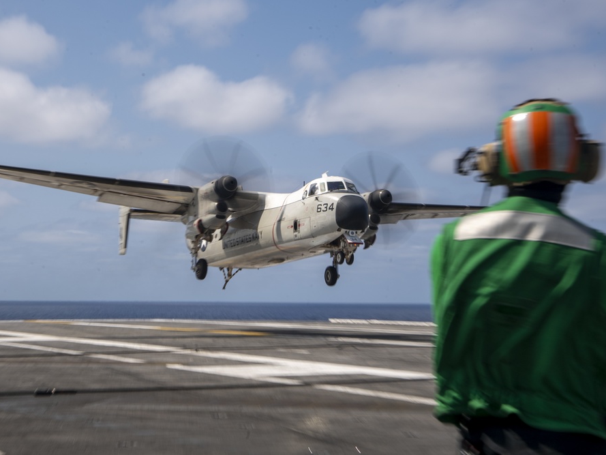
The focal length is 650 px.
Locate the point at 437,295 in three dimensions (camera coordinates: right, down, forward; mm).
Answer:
(519, 262, 2495)

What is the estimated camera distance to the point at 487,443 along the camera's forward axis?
2.38 metres

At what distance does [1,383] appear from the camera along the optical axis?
33.0ft

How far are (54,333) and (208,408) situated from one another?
16184mm

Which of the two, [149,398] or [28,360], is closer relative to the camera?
[149,398]

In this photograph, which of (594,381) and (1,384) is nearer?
(594,381)

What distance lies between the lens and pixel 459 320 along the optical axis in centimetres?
240

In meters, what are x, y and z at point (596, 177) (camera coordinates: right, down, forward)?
(1.12, -0.19, 2.50)

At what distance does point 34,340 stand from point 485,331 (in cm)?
1914

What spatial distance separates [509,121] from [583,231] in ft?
1.62

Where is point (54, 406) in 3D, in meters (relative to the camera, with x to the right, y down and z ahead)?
(-3.10, 2.24, 8.04)

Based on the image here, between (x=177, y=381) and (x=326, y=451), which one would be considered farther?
(x=177, y=381)

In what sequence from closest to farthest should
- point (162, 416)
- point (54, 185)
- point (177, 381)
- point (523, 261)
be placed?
point (523, 261), point (162, 416), point (177, 381), point (54, 185)

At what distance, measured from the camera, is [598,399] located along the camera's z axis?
2.30 m

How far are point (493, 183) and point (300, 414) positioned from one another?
5.64 m

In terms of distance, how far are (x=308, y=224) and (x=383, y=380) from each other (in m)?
14.5

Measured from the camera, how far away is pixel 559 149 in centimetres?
238

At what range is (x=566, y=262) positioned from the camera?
2.24 m

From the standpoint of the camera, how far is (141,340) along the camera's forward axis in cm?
1978

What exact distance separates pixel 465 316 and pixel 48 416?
21.0 ft

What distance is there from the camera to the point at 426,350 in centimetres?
1731

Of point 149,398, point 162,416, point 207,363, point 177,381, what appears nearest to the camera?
point 162,416

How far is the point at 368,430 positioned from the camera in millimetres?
6869
